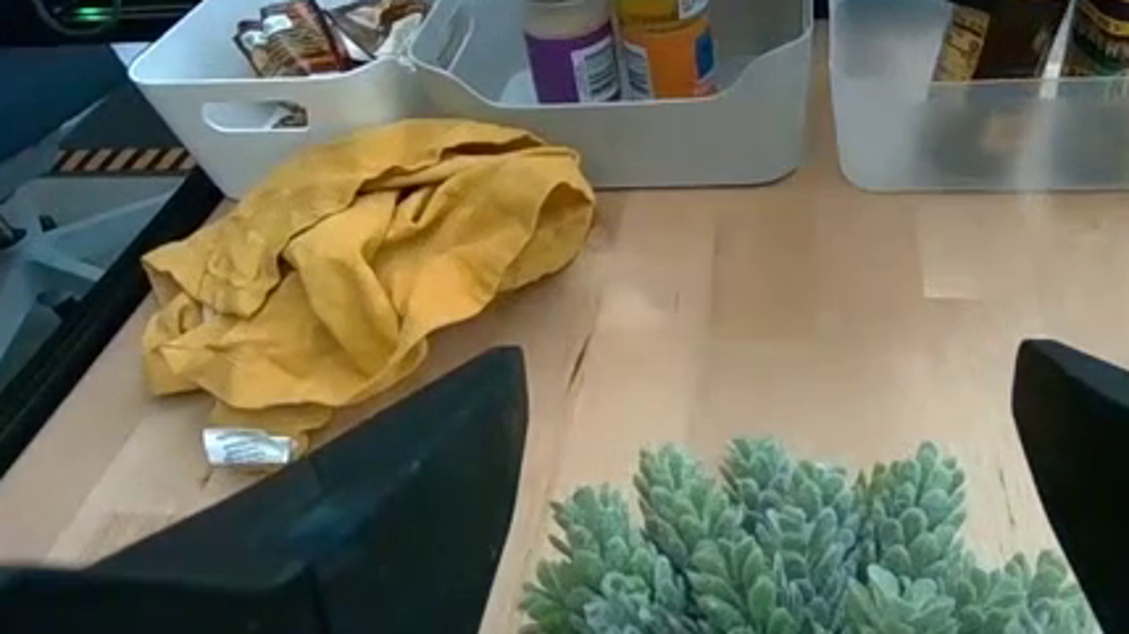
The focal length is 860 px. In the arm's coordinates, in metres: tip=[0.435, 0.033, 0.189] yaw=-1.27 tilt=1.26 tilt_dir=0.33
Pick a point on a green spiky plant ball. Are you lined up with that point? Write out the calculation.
Green spiky plant ball: at (790, 595)
Where the gripper would land if lowered vertically: (780, 599)
Gap right in the image: about 0.003 m
Gap up in the image: about 0.001 m
Image right, in the arm's axes = (cos(yaw), sin(yaw)) = (cos(-1.27), sin(-1.27)) = (0.296, -0.955)
Image up, in the arm's axes = (-sin(yaw), cos(yaw)) = (0.955, 0.296)
Move = gap right * image right + gap up * image up = 0.003 * (0.296, -0.955) + 0.001 * (0.955, 0.296) = (0.002, -0.003) m
New position = tip + move = (0.435, 0.033) + (0.002, -0.003) = (0.437, 0.030) m
Distance to move = sqrt(0.002^2 + (-0.003)^2) = 0.004 m
Lined up (within 0.02 m)? 0.004 < 0.02, so yes
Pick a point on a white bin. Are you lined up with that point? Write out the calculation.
White bin: at (1038, 132)
Where the gripper would land if lowered vertically: (780, 599)
Gap right in the image: about 0.135 m
Gap up in the image: about 0.257 m
Image right, in the arm's axes = (cos(yaw), sin(yaw)) = (cos(-1.27), sin(-1.27)) = (0.296, -0.955)
Image up, in the arm's axes = (-sin(yaw), cos(yaw)) = (0.955, 0.296)
Move = gap right * image right + gap up * image up = 0.135 * (0.296, -0.955) + 0.257 * (0.955, 0.296) = (0.285, -0.053) m
New position = tip + move = (0.435, 0.033) + (0.285, -0.053) = (0.720, -0.020) m
Distance to move = sqrt(0.285^2 + (-0.053)^2) = 0.290 m
Lined up (within 0.02 m)? 0.290 >= 0.02, so no
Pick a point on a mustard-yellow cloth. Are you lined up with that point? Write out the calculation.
Mustard-yellow cloth: at (422, 214)
Where the gripper would land if lowered vertically: (780, 599)
Gap right in the image: about -0.137 m
Gap up in the image: about 0.223 m
Image right, in the arm's axes = (cos(yaw), sin(yaw)) = (cos(-1.27), sin(-1.27)) = (0.296, -0.955)
Image up, in the arm's axes = (-sin(yaw), cos(yaw)) = (0.955, 0.296)
Move = gap right * image right + gap up * image up = -0.137 * (0.296, -0.955) + 0.223 * (0.955, 0.296) = (0.172, 0.197) m
New position = tip + move = (0.435, 0.033) + (0.172, 0.197) = (0.607, 0.230) m
Distance to move = sqrt(0.172^2 + 0.197^2) = 0.262 m
Lined up (within 0.02 m)? 0.262 >= 0.02, so no
